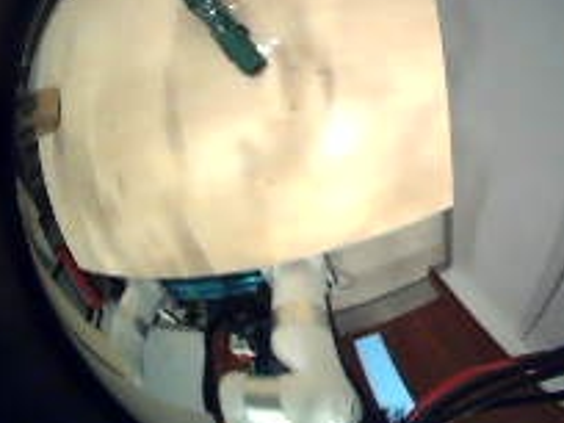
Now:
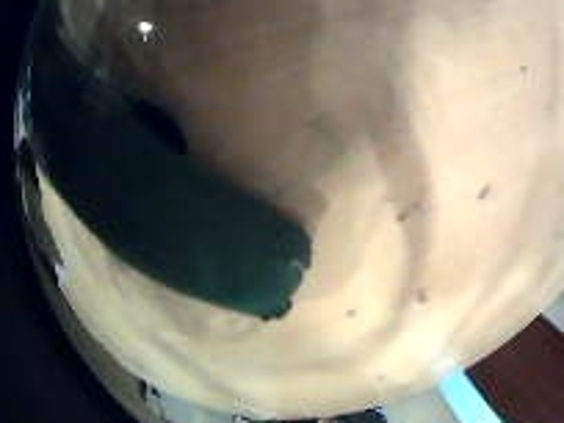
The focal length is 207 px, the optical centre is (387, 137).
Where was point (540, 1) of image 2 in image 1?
[358, 17]
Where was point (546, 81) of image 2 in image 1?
[353, 44]
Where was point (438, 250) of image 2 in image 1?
[302, 86]
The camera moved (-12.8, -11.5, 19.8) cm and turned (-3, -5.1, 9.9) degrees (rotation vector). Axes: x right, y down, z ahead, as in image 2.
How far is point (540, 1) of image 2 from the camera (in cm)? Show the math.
Same point in image 1: (358, 17)
Lens distortion: too large to triangulate
Depth ≈ 7.8 cm
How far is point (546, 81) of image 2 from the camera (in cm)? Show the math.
Same point in image 1: (353, 44)
Lens distortion: too large to triangulate
Depth ≈ 8.6 cm
